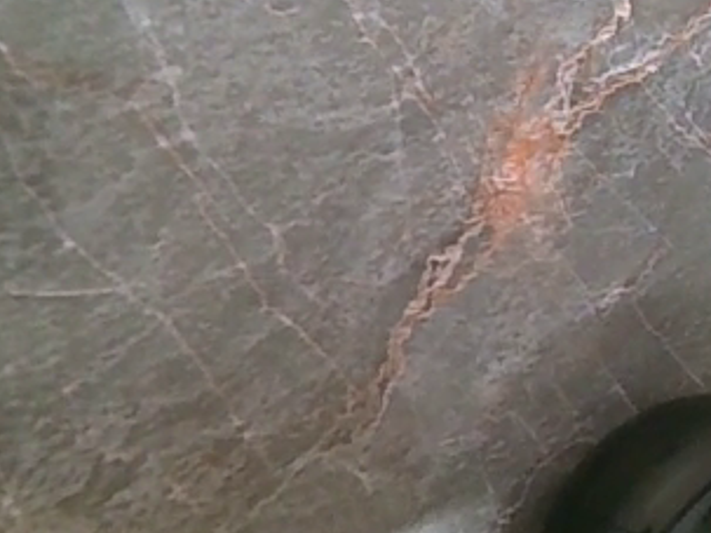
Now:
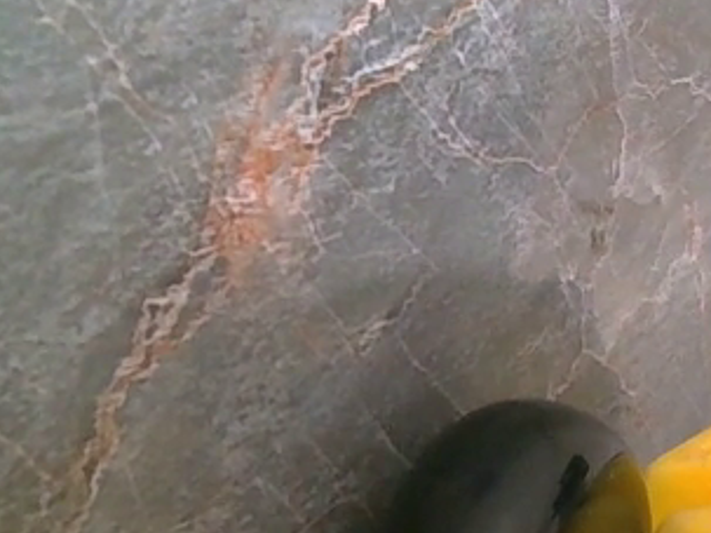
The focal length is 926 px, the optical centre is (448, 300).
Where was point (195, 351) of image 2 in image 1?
[465, 300]
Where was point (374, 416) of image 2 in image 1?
[610, 370]
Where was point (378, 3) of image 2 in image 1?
[624, 15]
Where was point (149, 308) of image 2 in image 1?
[431, 263]
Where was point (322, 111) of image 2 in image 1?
[573, 107]
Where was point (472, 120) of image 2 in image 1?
[707, 115]
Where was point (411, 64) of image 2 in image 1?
[652, 66]
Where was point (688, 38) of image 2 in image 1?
out of view
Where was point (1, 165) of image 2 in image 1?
[330, 148]
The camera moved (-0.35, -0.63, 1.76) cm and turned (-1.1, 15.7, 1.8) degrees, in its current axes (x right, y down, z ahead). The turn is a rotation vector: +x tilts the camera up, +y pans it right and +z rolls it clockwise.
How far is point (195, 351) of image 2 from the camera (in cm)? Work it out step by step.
In image 1: (465, 300)
Lens distortion: small
Without the rotation = (465, 300) rotated by (1.1, -15.7, -1.8) degrees = (206, 285)
Shift in y = 285 - 351 = -66 px
Pixels from centre = 285 - 300 = -15 px
Depth = (focal length * move down - pixels from centre * move ahead) / shift = (926 * (-0.63) - (-15) * 1.76) / (-66) = (-583.38 - (-26.4)) / (-66) = -556.98 / (-66) = 8.4 cm
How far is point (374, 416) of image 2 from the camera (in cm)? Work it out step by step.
In image 1: (610, 370)
Lens distortion: small
Without the rotation = (610, 370) rotated by (1.1, -15.7, -1.8) degrees = (356, 350)
Shift in y = 350 - 416 = -66 px
Pixels from centre = 350 - 300 = 50 px
Depth = (focal length * move down - pixels from centre * move ahead) / shift = (926 * (-0.63) - 50 * 1.76) / (-66) = (-583.38 - 88) / (-66) = -671.38 / (-66) = 10.2 cm
